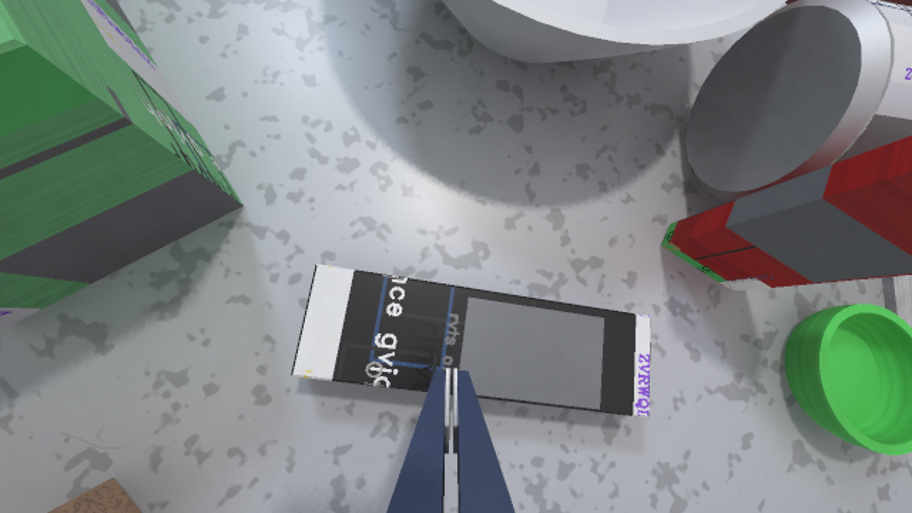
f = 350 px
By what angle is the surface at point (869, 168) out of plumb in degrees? Roughly 0°.
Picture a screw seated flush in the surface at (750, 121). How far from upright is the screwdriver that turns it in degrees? Roughly 90°.
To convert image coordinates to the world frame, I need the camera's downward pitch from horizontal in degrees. Roughly 76°.
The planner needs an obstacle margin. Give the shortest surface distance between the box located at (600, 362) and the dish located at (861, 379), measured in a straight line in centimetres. Roughly 7.7cm.
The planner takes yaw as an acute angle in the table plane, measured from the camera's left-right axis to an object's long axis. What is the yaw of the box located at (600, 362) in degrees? Roughly 8°.
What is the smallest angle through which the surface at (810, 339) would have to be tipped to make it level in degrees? Roughly 85°.
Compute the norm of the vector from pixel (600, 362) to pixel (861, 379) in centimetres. Roughly 14.2cm.
